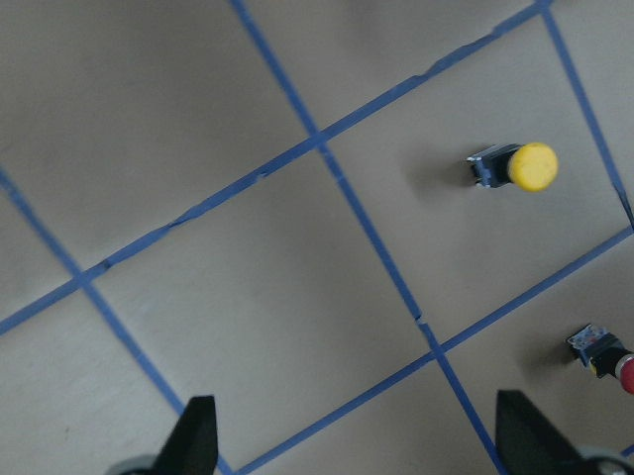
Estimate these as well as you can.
Using depth, how far is pixel (27, 109) from pixel (323, 282)? Round it.
=> It's about 30 centimeters.
Determine the distance from pixel (151, 273) to pixel (110, 142). Round it.
=> approx 12 centimeters
What is the distance between the camera and pixel (151, 273)? Round it.
=> It's about 43 centimeters away.
distance from camera to pixel (437, 123)? Round it.
=> 44 centimeters, roughly.
Which one is more in the foreground, pixel (27, 109) or pixel (356, 342)?
=> I'd say pixel (27, 109).
How far from the camera would you say pixel (110, 142) is? Round it.
=> That's 40 centimeters.
